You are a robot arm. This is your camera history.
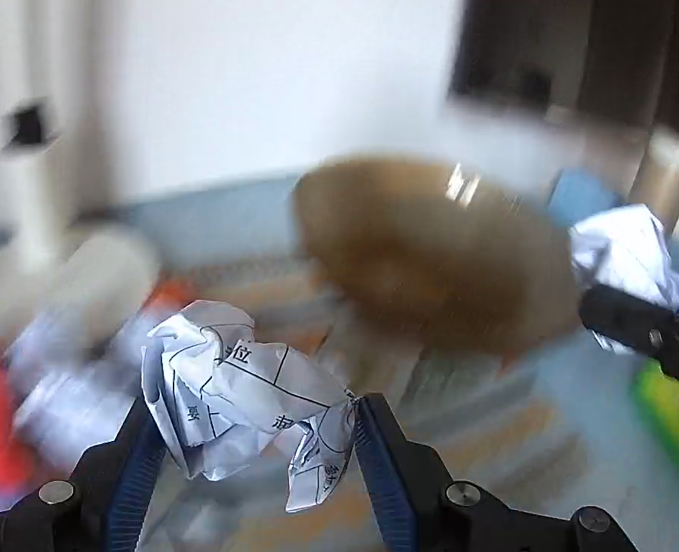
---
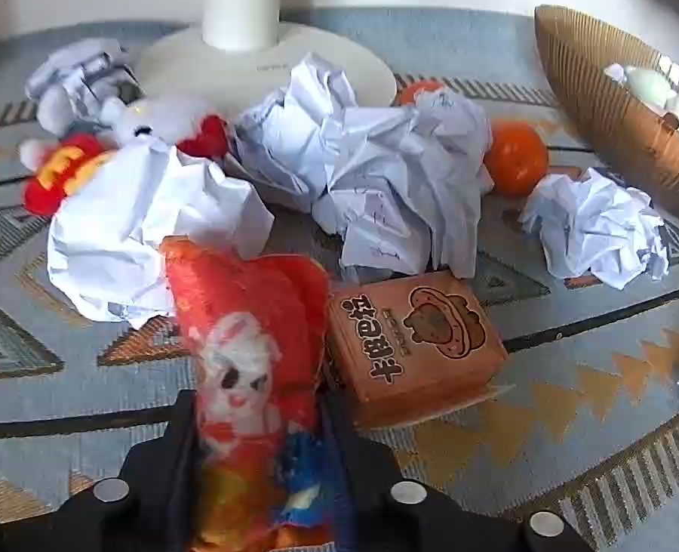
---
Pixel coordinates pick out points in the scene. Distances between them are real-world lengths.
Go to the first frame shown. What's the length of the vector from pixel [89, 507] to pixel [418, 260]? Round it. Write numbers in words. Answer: forty-one centimetres
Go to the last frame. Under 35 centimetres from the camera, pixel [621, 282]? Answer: yes
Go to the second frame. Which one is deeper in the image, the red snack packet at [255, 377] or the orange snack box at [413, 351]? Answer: the orange snack box
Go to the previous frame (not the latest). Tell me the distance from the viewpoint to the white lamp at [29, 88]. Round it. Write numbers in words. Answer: twenty-five centimetres
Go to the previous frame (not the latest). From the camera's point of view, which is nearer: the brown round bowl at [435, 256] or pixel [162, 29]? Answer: pixel [162, 29]
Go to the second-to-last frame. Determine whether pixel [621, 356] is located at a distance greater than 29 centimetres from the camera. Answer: yes
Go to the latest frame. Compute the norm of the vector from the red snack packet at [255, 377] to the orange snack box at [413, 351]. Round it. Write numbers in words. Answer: six centimetres
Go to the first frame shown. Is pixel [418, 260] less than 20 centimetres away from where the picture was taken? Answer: no
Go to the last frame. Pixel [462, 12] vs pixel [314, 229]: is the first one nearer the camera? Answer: no
